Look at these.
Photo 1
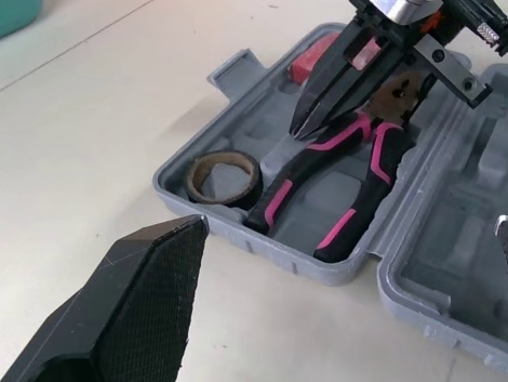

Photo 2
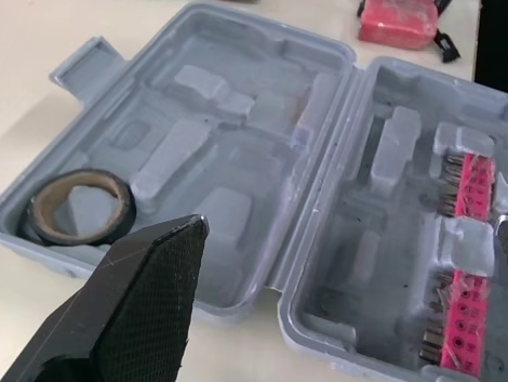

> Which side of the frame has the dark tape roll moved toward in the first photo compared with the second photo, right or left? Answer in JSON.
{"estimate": "right"}
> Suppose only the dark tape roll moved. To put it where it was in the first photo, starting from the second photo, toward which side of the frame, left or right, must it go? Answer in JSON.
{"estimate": "right"}
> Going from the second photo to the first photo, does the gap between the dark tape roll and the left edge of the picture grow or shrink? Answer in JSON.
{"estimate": "grow"}
